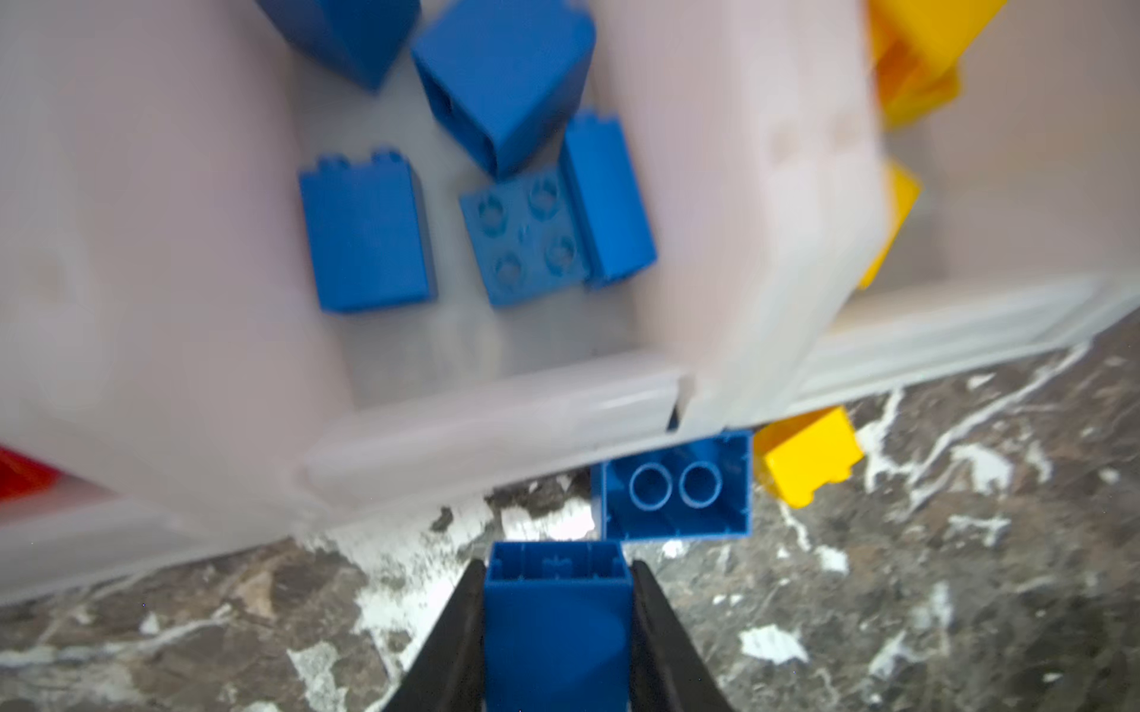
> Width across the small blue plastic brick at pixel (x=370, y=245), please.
I'd say 3.3 centimeters.
